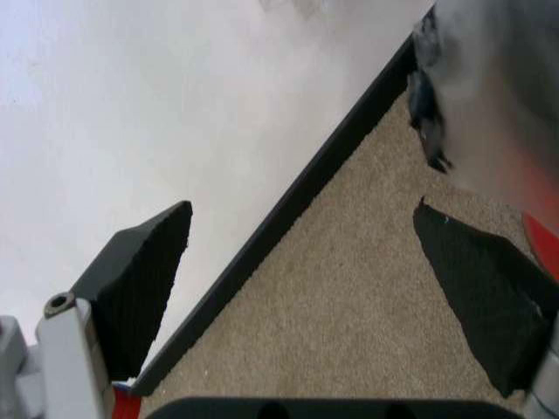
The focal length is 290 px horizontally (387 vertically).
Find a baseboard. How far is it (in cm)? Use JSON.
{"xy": [288, 210], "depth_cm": 49.6}
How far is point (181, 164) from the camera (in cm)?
40.3
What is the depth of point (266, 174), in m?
0.454
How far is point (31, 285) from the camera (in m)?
0.420
